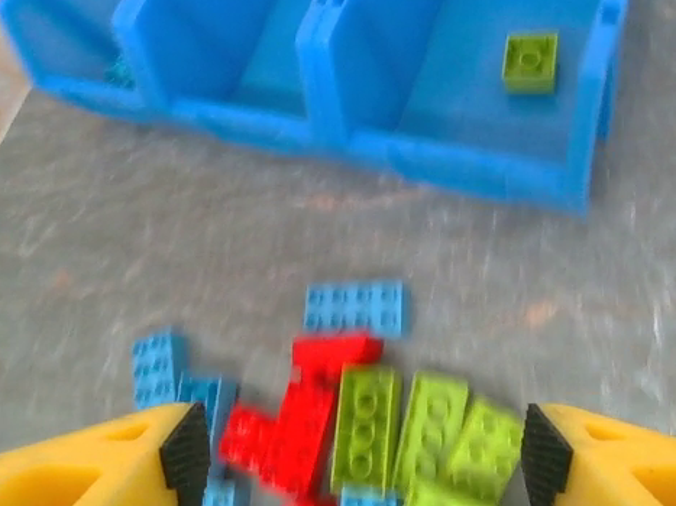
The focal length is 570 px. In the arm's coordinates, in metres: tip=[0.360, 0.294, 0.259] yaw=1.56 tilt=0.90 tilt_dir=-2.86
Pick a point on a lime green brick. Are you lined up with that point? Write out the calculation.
Lime green brick: pixel (478, 470)
Going straight down, the gripper lands at: (519, 443)
Offset right in the picture ≈ -0.020 m
Offset up in the picture ≈ -0.013 m
Picture right, in the arm's axes = (cos(yaw), sin(yaw)) = (cos(1.56), sin(1.56)) = (0.011, 1.000)
Picture up, in the arm's axes = (-sin(yaw), cos(yaw)) = (-1.000, 0.011)
Move = offset right × picture right + offset up × picture up = -0.020 × (0.011, 1.000) + (-0.013) × (-1.000, 0.011) = (0.013, -0.020) m
Goal = tip + move = (0.360, 0.294) + (0.013, -0.020) = (0.373, 0.274) m
Distance to move = √(0.013² + (-0.020)²) = 0.024 m
Lined up (within 0.02 m)? 0.024 ≥ 0.02, so no
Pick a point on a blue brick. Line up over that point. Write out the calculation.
Blue brick: pixel (375, 307)
Going straight down, the gripper lands at: (519, 443)
Offset right in the picture ≈ -0.075 m
Offset up in the picture ≈ 0.077 m
Picture right, in the arm's axes = (cos(yaw), sin(yaw)) = (cos(1.56), sin(1.56)) = (0.011, 1.000)
Picture up, in the arm's axes = (-sin(yaw), cos(yaw)) = (-1.000, 0.011)
Move = offset right × picture right + offset up × picture up = -0.075 × (0.011, 1.000) + 0.077 × (-1.000, 0.011) = (-0.078, -0.074) m
Goal = tip + move = (0.360, 0.294) + (-0.078, -0.074) = (0.282, 0.220) m
Distance to move = √((-0.078)² + (-0.074)²) = 0.108 m
Already lined up (within 0.02 m)? 0.108 ≥ 0.02, so no
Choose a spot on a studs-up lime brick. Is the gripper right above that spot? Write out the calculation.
Studs-up lime brick: pixel (372, 391)
Going straight down, the gripper lands at: (519, 443)
Offset right in the picture ≈ -0.077 m
Offset up in the picture ≈ 0.028 m
Picture right, in the arm's axes = (cos(yaw), sin(yaw)) = (cos(1.56), sin(1.56)) = (0.011, 1.000)
Picture up, in the arm's axes = (-sin(yaw), cos(yaw)) = (-1.000, 0.011)
Move = offset right × picture right + offset up × picture up = -0.077 × (0.011, 1.000) + 0.028 × (-1.000, 0.011) = (-0.029, -0.077) m
Goal = tip + move = (0.360, 0.294) + (-0.029, -0.077) = (0.331, 0.217) m
Distance to move = √((-0.029)² + (-0.077)²) = 0.082 m
Lined up (within 0.02 m)? 0.082 ≥ 0.02, so no
